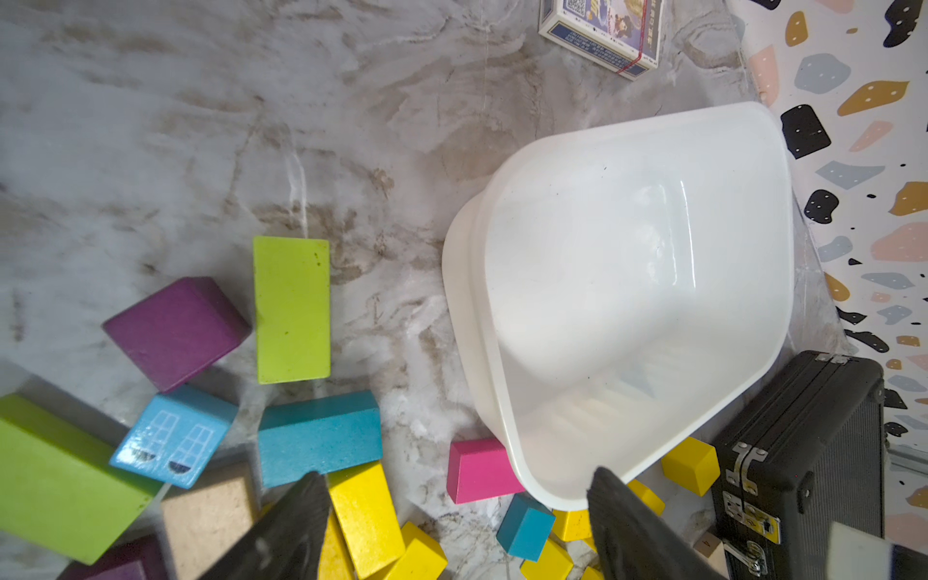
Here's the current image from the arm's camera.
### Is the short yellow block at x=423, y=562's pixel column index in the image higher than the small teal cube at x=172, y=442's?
yes

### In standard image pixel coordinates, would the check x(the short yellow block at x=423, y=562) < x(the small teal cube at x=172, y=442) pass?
no

